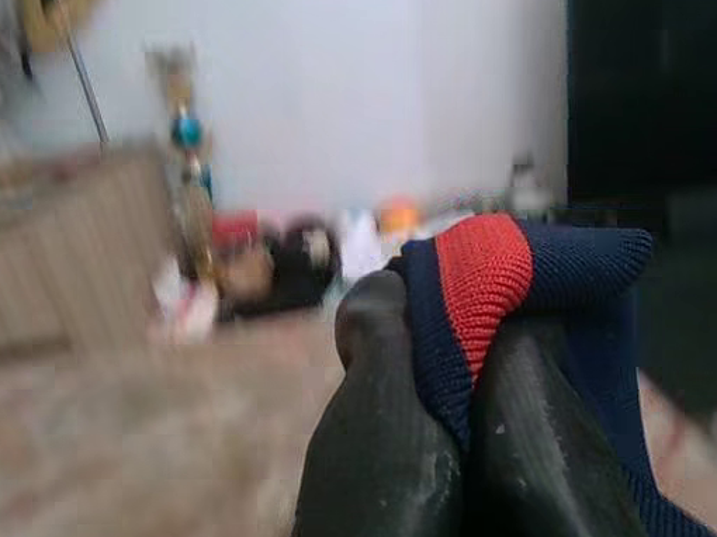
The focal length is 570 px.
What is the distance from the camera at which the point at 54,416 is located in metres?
0.479

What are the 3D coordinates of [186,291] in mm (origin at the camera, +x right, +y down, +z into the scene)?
(-299, 41, 995)

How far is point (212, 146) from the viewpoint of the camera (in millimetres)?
1167

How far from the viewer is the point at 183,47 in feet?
3.560

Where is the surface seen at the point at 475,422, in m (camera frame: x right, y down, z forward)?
(0.013, 0.018, 0.063)

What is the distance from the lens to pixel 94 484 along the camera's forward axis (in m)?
0.385

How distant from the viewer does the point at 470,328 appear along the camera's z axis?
0.071 m

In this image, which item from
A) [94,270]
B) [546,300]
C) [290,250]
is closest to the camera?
[546,300]

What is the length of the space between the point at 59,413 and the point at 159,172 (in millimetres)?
738

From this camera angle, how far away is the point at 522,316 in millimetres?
79

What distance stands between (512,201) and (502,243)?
1178mm

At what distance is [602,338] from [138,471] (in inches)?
14.75

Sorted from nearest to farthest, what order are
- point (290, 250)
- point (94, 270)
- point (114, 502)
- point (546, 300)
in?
point (546, 300)
point (114, 502)
point (94, 270)
point (290, 250)

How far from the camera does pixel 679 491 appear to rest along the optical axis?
297 mm

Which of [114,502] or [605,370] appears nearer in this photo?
[605,370]

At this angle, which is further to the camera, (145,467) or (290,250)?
(290,250)

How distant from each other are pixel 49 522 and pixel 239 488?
12.0 cm

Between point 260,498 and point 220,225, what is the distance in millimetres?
757

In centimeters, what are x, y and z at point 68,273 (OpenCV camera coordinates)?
(-37.2, 0.7, 73.9)

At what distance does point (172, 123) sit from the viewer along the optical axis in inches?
44.12

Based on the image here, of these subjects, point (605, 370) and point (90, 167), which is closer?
point (605, 370)

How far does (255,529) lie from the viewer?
320 millimetres
